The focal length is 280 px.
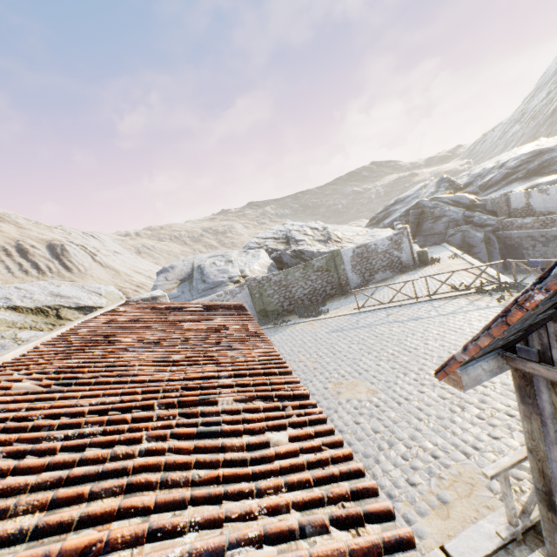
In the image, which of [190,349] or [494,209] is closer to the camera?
[190,349]

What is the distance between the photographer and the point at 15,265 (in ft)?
108

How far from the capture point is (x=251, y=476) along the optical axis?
2121mm

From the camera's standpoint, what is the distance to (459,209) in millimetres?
27031

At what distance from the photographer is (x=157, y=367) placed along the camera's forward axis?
405cm

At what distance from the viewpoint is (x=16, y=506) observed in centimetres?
178

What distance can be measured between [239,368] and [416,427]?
4860 mm

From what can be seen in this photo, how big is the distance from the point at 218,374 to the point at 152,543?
2.30 meters

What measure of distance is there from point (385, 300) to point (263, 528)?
15.3m

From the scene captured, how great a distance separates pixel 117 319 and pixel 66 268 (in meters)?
36.6

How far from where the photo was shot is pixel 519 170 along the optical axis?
30.8 meters

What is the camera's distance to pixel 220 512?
1.78 meters

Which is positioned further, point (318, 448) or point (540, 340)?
point (540, 340)

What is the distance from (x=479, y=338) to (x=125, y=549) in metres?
3.03

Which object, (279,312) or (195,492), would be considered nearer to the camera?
(195,492)

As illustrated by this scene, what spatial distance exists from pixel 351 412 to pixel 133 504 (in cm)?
680

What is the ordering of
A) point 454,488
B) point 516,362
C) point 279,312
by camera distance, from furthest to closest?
point 279,312
point 454,488
point 516,362

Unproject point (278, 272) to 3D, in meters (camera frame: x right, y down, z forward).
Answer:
(-0.03, -0.38, 18.83)

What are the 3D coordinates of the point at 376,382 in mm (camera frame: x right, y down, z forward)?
(3008, 3195, 8555)

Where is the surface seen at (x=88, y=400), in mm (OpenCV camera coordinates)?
(-2114, 1359, 3096)

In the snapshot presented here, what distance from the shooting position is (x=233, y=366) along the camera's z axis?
4234mm

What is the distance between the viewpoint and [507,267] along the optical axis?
23.7 metres

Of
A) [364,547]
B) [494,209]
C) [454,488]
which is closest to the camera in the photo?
[364,547]
